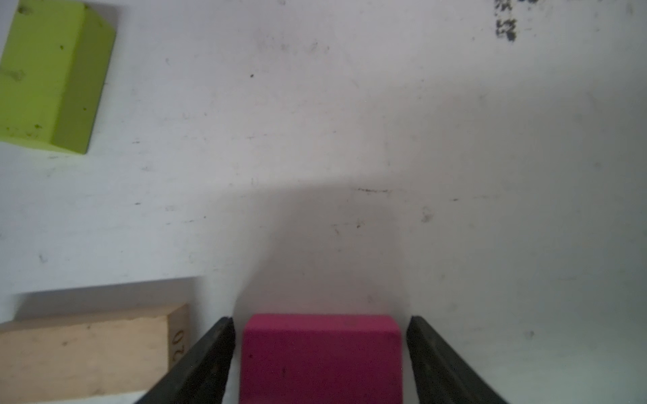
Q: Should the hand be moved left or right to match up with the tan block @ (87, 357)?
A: left
